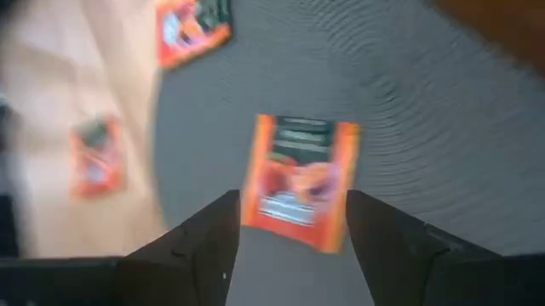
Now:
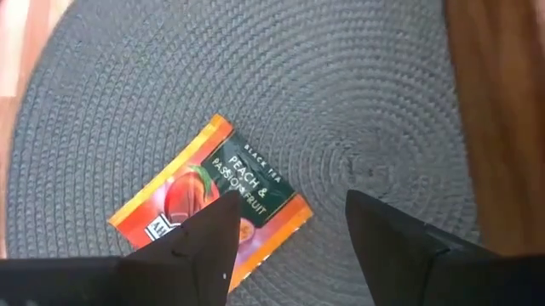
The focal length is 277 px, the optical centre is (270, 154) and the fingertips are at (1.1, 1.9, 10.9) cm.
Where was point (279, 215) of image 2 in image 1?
[338, 143]
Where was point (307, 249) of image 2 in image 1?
[375, 148]
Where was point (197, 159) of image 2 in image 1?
[266, 149]
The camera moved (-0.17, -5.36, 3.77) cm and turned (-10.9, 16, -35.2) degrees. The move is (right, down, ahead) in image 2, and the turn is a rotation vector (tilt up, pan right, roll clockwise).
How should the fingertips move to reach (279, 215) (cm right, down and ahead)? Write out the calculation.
Same point in image 1: (338, 143)
Lens distortion: small
Corrected for the turn = (338, 143) rotated by (10.9, -16, 35.2) degrees = (274, 111)
Shift in y = 111 − 215 = -104 px
Pixels from centre = 111 − 154 = -43 px
Depth = (focal length × move down − pixels from centre × move ahead) ÷ shift = (277 × (-5.36) − (-43) × 3.77) ÷ (-104) = (-1484.72 − (-162.11)) ÷ (-104) = -1322.61 ÷ (-104) = 12.7 cm
Right of the camera = (x − centre x) × depth ÷ focal length = (279 − 270) × 12.7 ÷ 277 = 0.4 cm
Down from the camera = (y − centre y) × depth ÷ focal length = (215 − 154) × 12.7 ÷ 277 = 2.8 cm
From the fingertips = (right, down, depth) − fingertips = (0.4, 2.8, 12.7) − (1.1, 1.9, 10.9) = (-0.7, 0.9, 1.8) cm
If I closed now, would that point be between the fingertips? maybe
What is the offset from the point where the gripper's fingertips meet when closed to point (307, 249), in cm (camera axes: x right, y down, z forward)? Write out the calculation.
Same point in image 1: (375, 148)
Lens distortion: small
Corrected for the turn = (375, 148) rotated by (10.9, -16, 35.2) degrees = (298, 136)
Shift in y = 136 − 249 = -113 px
Pixels from centre = 136 − 154 = -18 px
Depth = (focal length × move down − pixels from centre × move ahead) ÷ shift = (277 × (-5.36) − (-18) × 3.77) ÷ (-113) = (-1484.72 − (-67.86)) ÷ (-113) = -1416.86 ÷ (-113) = 12.5 cm
Right of the camera = (x − centre x) × depth ÷ focal length = (307 − 270) × 12.5 ÷ 277 = 1.7 cm
Down from the camera = (y − centre y) × depth ÷ focal length = (249 − 154) × 12.5 ÷ 277 = 4.3 cm
From the fingertips = (right, down, depth) − fingertips = (1.7, 4.3, 12.5) − (1.1, 1.9, 10.9) = (0.6, 2.4, 1.6) cm
If I closed now, would that point be between the fingertips? no
